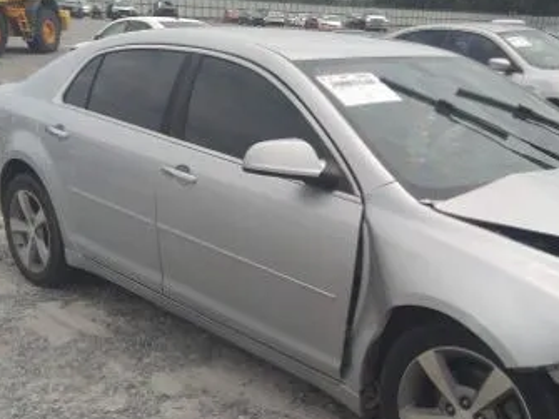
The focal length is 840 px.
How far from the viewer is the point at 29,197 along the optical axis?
193 inches

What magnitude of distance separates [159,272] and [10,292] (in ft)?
4.76

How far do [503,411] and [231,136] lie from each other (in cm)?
163

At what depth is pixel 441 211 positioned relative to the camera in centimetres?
289

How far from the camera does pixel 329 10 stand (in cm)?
7117

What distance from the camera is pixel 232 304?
3.54m

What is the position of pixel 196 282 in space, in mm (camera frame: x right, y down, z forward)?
(-372, 328, 3712)

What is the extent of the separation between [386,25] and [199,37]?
177ft

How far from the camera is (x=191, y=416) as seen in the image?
11.4ft

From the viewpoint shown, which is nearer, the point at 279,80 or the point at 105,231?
the point at 279,80

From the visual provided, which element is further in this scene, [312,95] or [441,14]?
[441,14]

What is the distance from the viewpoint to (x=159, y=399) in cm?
364

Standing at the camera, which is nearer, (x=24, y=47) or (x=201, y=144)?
(x=201, y=144)

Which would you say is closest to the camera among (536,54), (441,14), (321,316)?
(321,316)

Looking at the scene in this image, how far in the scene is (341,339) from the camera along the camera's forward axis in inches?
121

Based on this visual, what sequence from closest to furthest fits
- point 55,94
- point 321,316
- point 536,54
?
1. point 321,316
2. point 55,94
3. point 536,54

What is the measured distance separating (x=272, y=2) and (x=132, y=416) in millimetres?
75887

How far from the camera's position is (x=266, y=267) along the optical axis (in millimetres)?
3318

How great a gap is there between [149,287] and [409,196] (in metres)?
1.59

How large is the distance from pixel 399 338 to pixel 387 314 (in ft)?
0.30

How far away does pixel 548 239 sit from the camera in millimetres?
2665

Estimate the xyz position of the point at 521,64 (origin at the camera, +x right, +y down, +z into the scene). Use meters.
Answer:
(2.68, -1.60, 9.39)

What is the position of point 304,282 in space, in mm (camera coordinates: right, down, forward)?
(96, 281, 3177)
